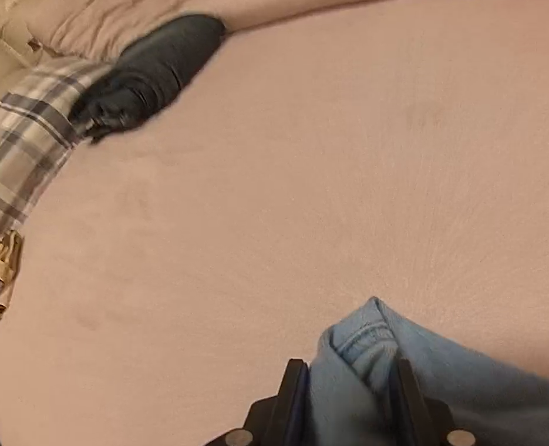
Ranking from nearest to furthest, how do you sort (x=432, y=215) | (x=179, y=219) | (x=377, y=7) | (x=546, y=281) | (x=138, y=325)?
(x=546, y=281), (x=432, y=215), (x=138, y=325), (x=179, y=219), (x=377, y=7)

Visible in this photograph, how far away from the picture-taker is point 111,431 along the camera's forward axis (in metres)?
0.18

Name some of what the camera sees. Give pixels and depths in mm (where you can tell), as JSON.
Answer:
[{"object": "dark rolled garment", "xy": [155, 67], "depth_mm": 442}, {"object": "plaid cloth", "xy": [20, 143]}, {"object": "pink bed", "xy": [438, 143], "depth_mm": 202}]

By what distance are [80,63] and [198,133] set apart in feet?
1.94

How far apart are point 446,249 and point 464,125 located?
0.321 ft

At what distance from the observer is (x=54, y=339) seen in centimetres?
27.5

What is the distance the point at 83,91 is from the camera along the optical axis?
1.604 ft

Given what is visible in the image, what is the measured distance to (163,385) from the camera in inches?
7.28

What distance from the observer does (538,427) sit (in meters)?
0.08

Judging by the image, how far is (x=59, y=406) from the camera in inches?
8.75

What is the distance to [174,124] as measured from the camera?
0.41m

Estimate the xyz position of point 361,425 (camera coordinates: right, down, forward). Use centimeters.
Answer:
(2.6, 6.4, 10.0)

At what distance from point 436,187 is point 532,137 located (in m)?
0.07

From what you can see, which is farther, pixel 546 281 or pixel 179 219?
pixel 179 219

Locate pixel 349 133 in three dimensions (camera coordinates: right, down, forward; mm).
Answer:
(50, -64, 245)

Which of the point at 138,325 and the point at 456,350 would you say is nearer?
the point at 456,350

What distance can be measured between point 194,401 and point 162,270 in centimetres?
10.3

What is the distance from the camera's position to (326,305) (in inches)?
6.64
